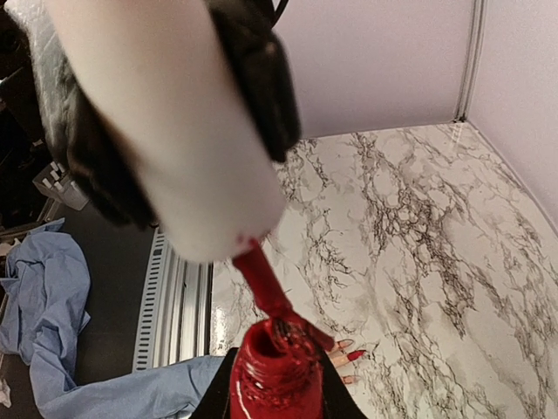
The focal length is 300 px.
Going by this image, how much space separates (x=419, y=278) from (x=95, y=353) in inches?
22.45

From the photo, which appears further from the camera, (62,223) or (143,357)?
(62,223)

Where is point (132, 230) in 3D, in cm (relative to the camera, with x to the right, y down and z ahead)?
(-30.9, 5.1, 61.9)

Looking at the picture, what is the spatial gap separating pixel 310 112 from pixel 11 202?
2.66m

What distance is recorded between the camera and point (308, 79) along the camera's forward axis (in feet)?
2.32

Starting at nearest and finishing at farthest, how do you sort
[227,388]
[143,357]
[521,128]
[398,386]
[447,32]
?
[227,388] < [398,386] < [143,357] < [521,128] < [447,32]

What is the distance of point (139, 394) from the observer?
33.7 centimetres

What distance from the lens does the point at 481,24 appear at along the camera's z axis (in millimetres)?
562

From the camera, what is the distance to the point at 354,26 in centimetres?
61.2

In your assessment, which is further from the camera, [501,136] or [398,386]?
[501,136]

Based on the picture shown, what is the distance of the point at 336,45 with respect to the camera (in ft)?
2.12

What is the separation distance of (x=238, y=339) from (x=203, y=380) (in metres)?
0.09

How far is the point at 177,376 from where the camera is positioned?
0.34 metres

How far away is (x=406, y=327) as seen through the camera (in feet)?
1.29

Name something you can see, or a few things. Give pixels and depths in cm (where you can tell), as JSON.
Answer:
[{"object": "polish bottle", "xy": [275, 378]}, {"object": "nails", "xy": [353, 355], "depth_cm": 35.7}]

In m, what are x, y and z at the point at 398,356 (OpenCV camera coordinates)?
(0.180, 0.212, 0.367)

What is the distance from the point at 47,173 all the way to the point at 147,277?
56.4 cm

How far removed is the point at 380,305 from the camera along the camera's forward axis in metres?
0.43
